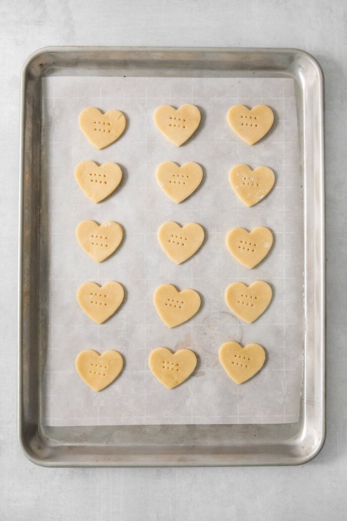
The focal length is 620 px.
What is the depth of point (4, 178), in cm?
69.8
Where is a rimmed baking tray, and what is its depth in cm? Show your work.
Position in the image: (33, 263)
Endpoints: (168, 463), (174, 50)
Span in pixels = sqrt((174 - 168)^2 + (463 - 50)^2) = 413 px
True span ≈ 45.8 cm
Distance from the camera = focal length * true span / span in pixels = 620 * 45.8 / 413 = 68.8 cm
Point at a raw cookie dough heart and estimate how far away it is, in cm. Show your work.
Position in the image: (179, 179)
Endpoints: (157, 180), (202, 178)
Span in pixels = sqrt((202 - 157)^2 + (180 - 178)^2) = 45 px
True span ≈ 5.0 cm
Distance from the camera = focal length * true span / span in pixels = 620 * 5.0 / 45 = 68.9 cm
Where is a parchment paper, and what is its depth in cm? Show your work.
Position in the image: (156, 264)
Endpoints: (164, 79), (179, 423)
Span in pixels = sqrt((179 - 164)^2 + (423 - 79)^2) = 344 px
True span ≈ 38.4 cm
Distance from the camera = focal length * true span / span in pixels = 620 * 38.4 / 344 = 69.2 cm
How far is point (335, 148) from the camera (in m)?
0.71
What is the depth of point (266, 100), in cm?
70.3
